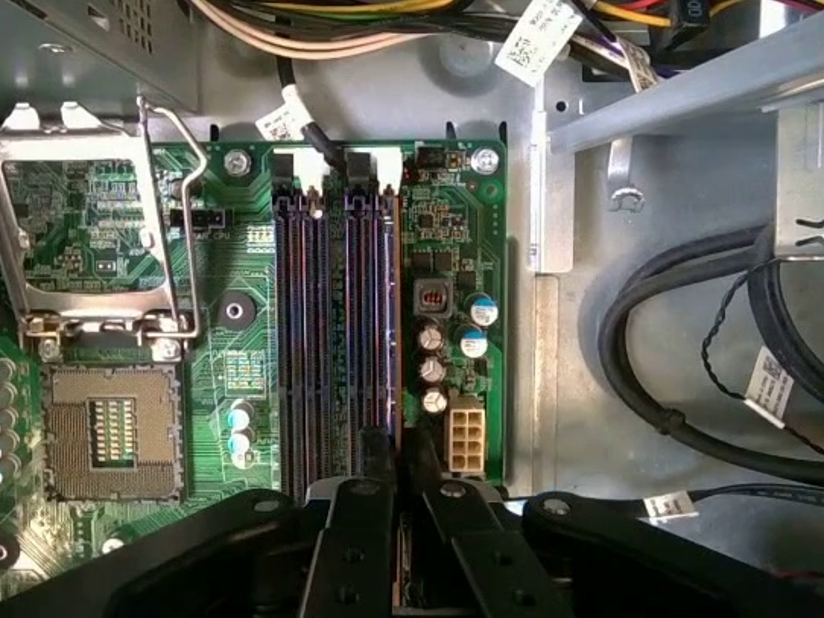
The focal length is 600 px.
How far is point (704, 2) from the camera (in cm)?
14.7
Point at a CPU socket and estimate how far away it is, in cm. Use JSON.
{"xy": [113, 426], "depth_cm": 18.1}
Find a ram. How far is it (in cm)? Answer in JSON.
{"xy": [399, 346], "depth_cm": 16.8}
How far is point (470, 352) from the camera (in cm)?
17.2
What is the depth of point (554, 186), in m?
0.180
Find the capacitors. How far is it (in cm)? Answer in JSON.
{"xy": [473, 344], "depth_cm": 17.1}
